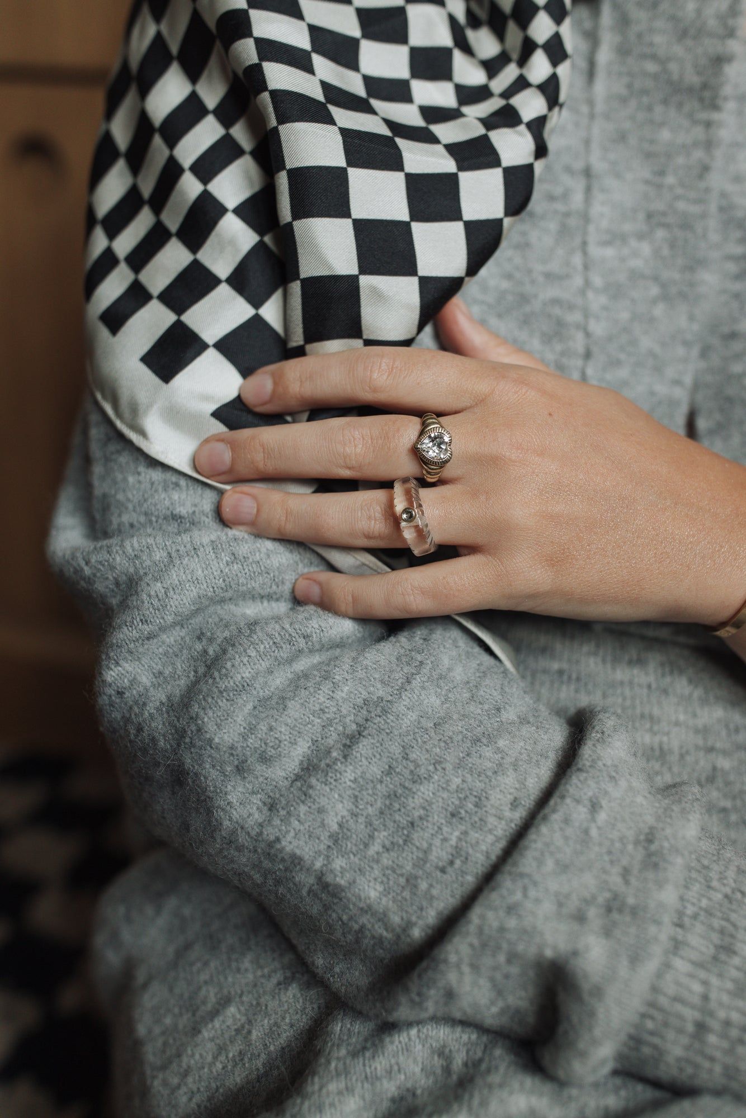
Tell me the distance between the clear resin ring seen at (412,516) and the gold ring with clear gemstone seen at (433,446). about 20 millimetres
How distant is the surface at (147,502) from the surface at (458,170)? about 128 millimetres
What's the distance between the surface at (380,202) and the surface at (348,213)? about 10 millimetres
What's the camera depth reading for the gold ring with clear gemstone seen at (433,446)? about 261 millimetres
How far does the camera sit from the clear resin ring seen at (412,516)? about 259 millimetres
